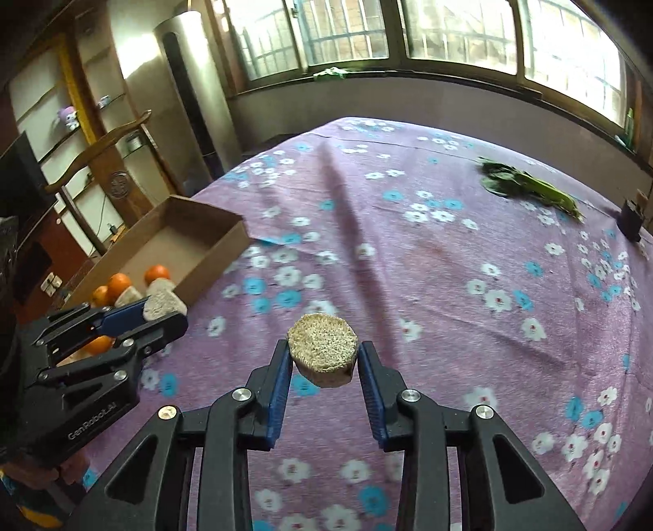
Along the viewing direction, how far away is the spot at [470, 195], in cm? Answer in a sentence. The camera is separated from the spot at [470, 195] by 28.5 centimetres.
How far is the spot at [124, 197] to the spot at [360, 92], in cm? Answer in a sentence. Measured in 3D, the distance from the spot at [124, 197] to the spot at [360, 92] is 118.7 centimetres.
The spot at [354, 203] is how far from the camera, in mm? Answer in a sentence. The estimated depth of the spot at [354, 203] from the camera is 272 millimetres.
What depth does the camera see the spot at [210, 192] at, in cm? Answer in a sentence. The camera sees the spot at [210, 192] at a depth of 40.9 centimetres.
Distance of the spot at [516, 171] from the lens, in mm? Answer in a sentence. The spot at [516, 171] appears at a camera distance of 277 millimetres.
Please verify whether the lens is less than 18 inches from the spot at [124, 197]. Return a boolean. False
